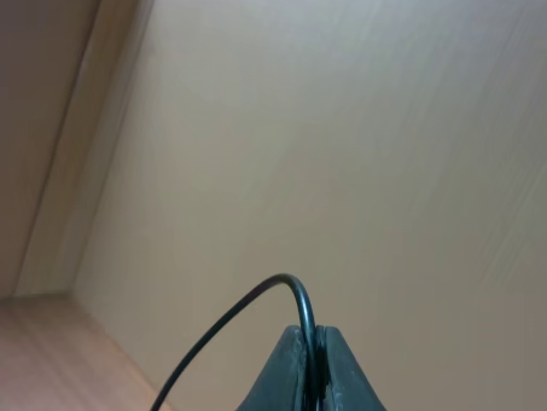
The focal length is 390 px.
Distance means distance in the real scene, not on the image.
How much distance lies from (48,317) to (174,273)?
303mm

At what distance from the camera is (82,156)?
82.1 cm

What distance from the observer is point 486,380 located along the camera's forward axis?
39.7cm

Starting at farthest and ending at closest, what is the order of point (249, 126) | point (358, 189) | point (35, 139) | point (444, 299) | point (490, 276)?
point (35, 139) > point (249, 126) > point (358, 189) > point (444, 299) > point (490, 276)

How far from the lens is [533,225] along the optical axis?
381 mm

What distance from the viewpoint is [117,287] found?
31.81 inches

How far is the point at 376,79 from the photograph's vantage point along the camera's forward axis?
49.9 centimetres

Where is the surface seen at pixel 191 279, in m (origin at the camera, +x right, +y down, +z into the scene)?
(-0.136, 0.125, 0.682)

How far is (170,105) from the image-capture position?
0.75 meters

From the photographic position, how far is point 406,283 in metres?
0.46

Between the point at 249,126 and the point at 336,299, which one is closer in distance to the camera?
the point at 336,299

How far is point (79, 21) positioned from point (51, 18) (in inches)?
1.73

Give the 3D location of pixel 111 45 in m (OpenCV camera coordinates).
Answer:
(-0.309, -0.309, 0.782)

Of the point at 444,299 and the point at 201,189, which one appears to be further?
the point at 201,189

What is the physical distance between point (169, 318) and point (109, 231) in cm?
24.7

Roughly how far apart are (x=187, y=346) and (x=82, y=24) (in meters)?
0.60

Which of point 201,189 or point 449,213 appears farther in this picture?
point 201,189

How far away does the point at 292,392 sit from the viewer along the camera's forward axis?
0.06 m

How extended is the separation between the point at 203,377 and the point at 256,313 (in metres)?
0.16

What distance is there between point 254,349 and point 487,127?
0.44 metres

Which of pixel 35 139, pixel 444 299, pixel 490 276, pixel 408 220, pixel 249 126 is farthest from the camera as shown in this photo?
pixel 35 139

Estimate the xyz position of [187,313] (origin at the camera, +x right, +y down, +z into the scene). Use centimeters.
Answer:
(-14.2, 18.3, 68.2)

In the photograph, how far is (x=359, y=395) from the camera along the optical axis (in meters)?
0.06
